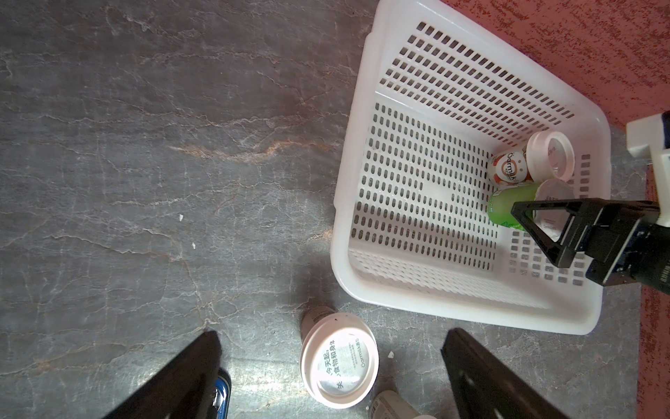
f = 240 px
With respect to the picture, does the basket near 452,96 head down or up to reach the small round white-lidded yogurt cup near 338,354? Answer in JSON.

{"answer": "down"}

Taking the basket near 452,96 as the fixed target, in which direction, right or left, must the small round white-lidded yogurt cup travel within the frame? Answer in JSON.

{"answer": "right"}

